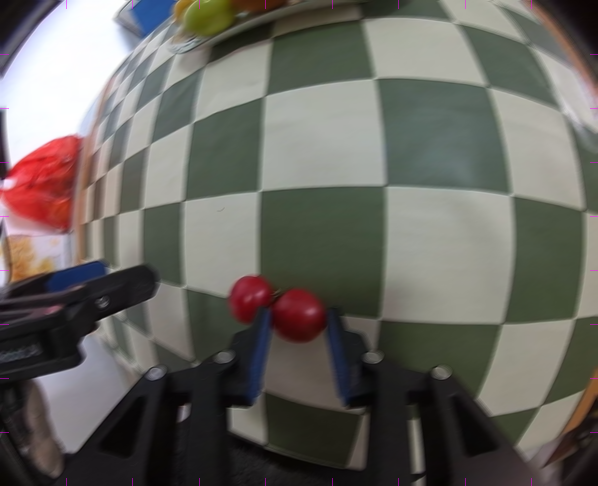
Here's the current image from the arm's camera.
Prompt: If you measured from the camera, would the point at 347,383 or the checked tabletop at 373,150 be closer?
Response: the point at 347,383

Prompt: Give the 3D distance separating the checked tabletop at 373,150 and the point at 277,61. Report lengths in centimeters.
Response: about 11.2 cm

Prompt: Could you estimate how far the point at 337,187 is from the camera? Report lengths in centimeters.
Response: about 12.6 cm

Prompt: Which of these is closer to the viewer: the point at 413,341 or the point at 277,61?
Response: the point at 413,341

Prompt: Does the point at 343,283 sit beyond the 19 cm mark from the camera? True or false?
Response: false

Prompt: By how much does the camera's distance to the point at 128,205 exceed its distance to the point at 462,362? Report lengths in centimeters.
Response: about 12.3 cm

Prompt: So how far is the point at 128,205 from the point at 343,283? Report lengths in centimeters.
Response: about 26.3 cm

